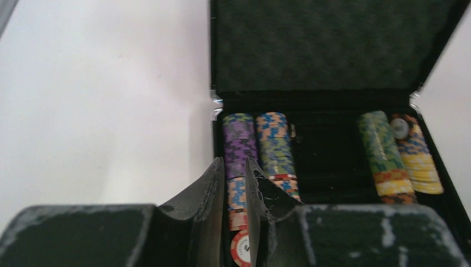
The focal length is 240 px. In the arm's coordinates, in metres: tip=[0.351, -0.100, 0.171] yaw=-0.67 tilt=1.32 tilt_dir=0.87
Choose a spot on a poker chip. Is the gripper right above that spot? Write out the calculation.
Poker chip: pixel (239, 244)
Spot straight below the gripper: (221, 204)
Error right in the image ~ 0.020 m
Error up in the image ~ -0.046 m
Image right, in the arm's axes = (cos(yaw), sin(yaw)) = (cos(-0.67), sin(-0.67)) = (0.784, -0.621)
Image up, in the arm's axes = (-sin(yaw), cos(yaw)) = (0.621, 0.784)
Move = error right * image right + error up * image up = 0.020 * (0.784, -0.621) + (-0.046) * (0.621, 0.784) = (-0.013, -0.048) m
Target = tip + move = (0.351, -0.100) + (-0.013, -0.048) = (0.338, -0.148) m
Distance to move = sqrt((-0.013)**2 + (-0.048)**2) = 0.050 m
Lined up (within 0.02 m)? 0.050 >= 0.02, so no
